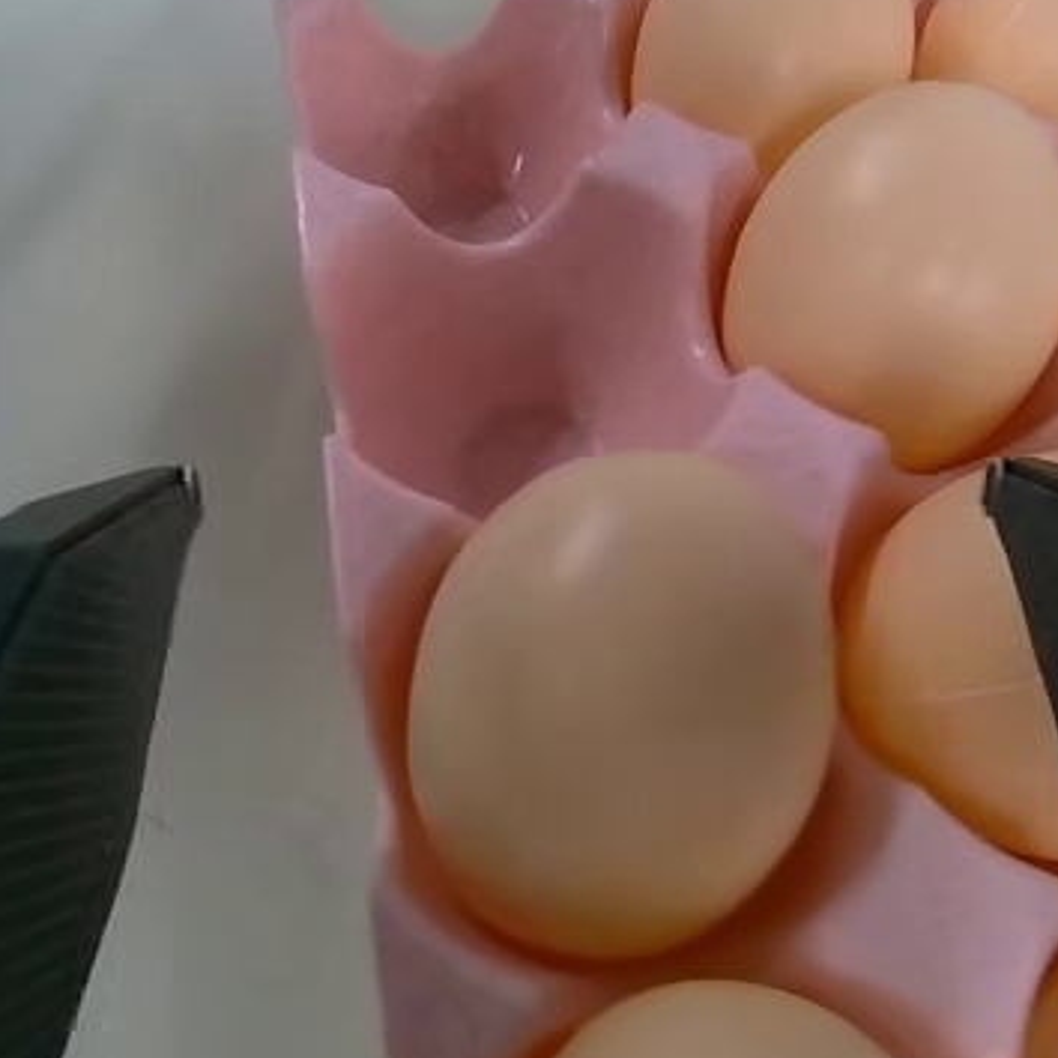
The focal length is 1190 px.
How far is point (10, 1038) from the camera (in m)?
0.07
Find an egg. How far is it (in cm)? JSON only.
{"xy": [626, 656], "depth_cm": 9.2}
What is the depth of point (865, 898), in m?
0.10
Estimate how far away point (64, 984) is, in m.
0.07
